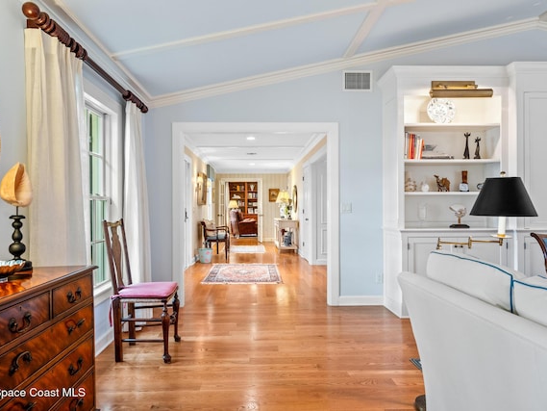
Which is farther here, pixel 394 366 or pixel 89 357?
pixel 394 366

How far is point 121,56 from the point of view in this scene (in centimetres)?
302

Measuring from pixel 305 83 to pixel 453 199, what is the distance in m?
2.22

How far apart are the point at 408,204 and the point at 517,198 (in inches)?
76.5

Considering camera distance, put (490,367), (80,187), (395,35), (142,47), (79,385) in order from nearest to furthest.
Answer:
(490,367) → (79,385) → (80,187) → (142,47) → (395,35)

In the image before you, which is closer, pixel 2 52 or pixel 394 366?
pixel 2 52

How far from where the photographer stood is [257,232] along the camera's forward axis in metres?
12.9

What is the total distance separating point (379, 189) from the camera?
428 cm

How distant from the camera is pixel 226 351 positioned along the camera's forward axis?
290 cm

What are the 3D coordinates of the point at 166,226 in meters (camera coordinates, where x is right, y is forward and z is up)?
(-1.26, 4.17, -0.25)

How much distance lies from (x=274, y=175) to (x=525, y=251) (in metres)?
8.82

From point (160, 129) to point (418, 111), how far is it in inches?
121

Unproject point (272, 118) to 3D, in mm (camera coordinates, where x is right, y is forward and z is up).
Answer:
(-14, 4232, 1022)

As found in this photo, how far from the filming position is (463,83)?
3.83 meters

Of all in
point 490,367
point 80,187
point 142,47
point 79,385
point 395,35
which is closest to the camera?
point 490,367

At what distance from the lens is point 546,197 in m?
3.80

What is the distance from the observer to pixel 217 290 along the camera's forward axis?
501 centimetres

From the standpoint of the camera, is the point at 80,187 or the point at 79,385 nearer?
the point at 79,385

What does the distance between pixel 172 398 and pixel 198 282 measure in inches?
132

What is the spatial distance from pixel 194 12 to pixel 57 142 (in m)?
1.35

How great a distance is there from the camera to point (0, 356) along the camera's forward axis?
118 cm

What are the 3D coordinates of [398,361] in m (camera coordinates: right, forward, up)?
(0.95, 2.76, -1.19)

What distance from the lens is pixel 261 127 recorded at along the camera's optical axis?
4.23 metres
